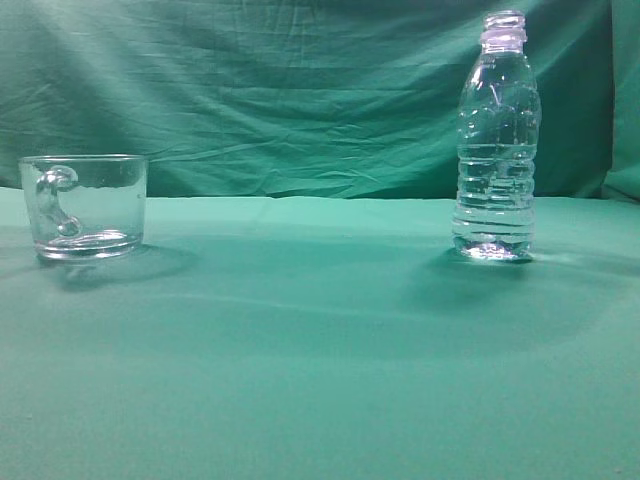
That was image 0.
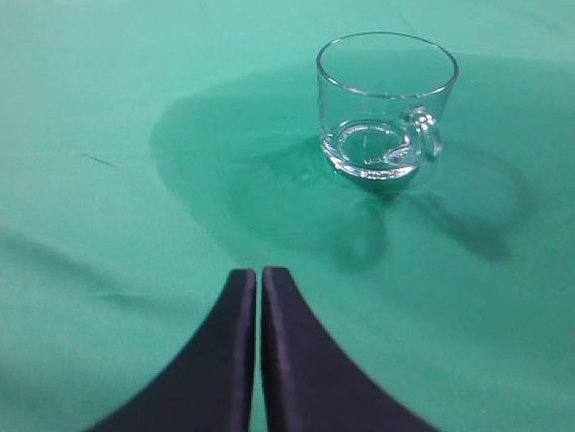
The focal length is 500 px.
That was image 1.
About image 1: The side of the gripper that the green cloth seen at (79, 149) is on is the left.
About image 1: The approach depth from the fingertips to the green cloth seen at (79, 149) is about 10 inches.
